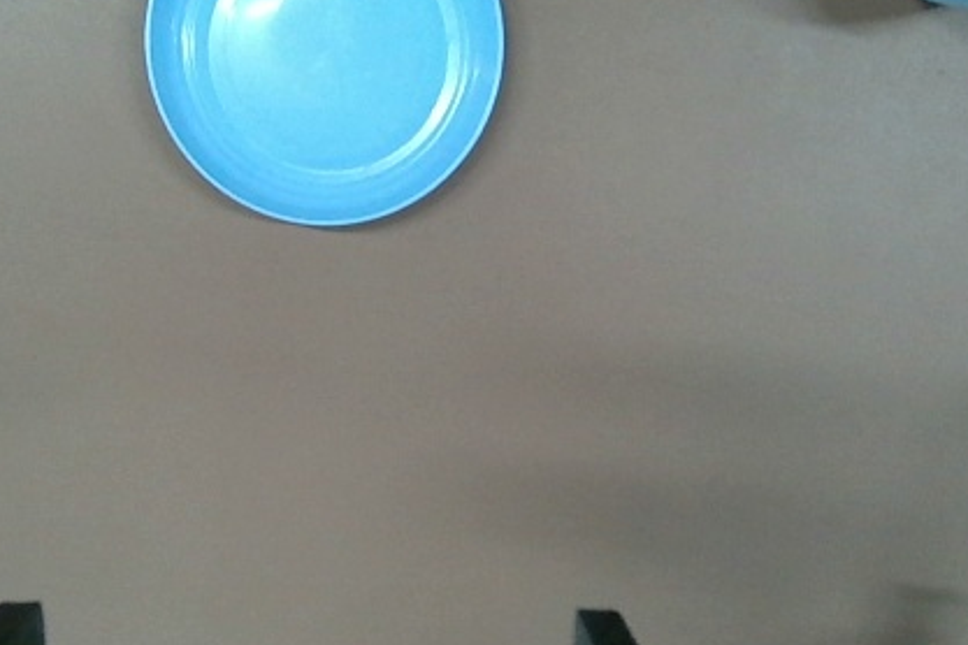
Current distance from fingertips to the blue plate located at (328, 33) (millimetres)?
Roughly 410 mm.
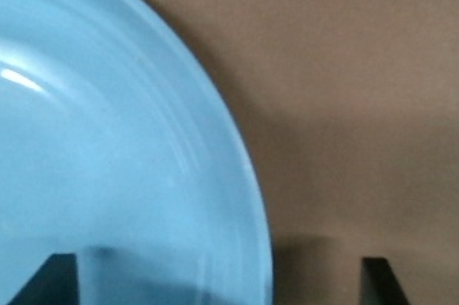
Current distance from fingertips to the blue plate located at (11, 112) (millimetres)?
Roughly 80 mm.
